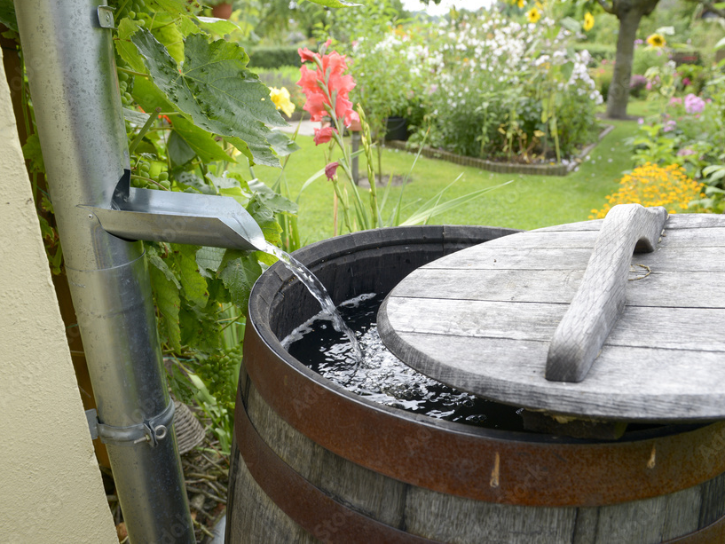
Estimate, in the real 3D scene, the distance from the pipe clamp located at (133, 431) to the rusty metal band located at (492, 451).
a. 126.4 cm b. 30.7 cm c. 78.9 cm d. 49.2 cm
-> d. 49.2 cm
Please compare the rusty metal band located at (492, 451) and the pipe clamp located at (133, 431) and say which is nearer to the camera.
a. the pipe clamp b. the rusty metal band
-> b. the rusty metal band
What is the depth value of the surface at (303, 428)?
a. 40.9 cm b. 19.1 cm c. 87.4 cm
-> c. 87.4 cm
What is the depth value of the surface at (27, 412)?
a. 290.6 cm b. 141.1 cm c. 202.5 cm d. 98.3 cm
-> d. 98.3 cm
